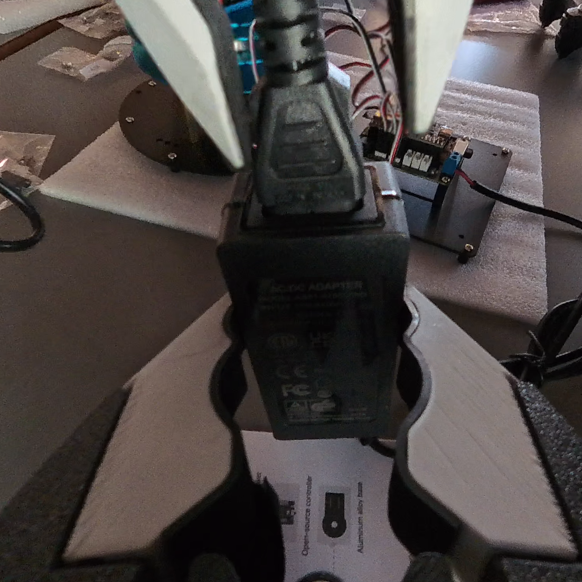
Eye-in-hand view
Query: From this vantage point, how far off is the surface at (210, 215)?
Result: Roughly 27.5 centimetres.
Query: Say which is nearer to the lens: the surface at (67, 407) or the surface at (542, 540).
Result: The surface at (542, 540) is the nearer one.
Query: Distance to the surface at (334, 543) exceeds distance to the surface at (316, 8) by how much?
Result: That's about 7.1 centimetres.
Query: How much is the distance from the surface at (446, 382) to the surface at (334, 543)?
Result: roughly 10.2 centimetres
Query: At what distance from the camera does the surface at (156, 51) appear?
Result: Looks like 8.7 centimetres.
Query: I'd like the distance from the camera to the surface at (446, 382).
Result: It's roughly 8.9 centimetres from the lens.
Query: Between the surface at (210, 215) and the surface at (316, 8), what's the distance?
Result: That's roughly 20.0 centimetres.
